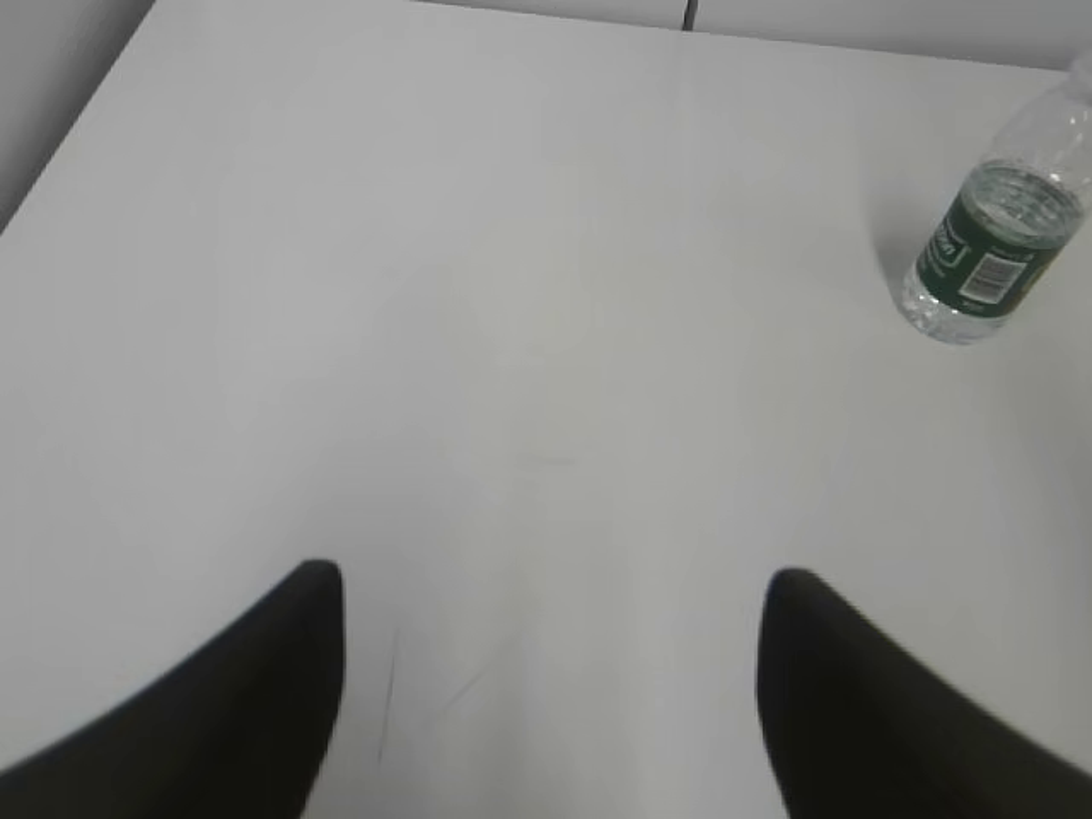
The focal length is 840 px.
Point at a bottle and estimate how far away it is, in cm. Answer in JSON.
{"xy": [1000, 232], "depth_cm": 41.6}
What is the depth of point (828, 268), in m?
0.509
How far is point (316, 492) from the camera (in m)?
0.384
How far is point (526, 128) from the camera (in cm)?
57.1
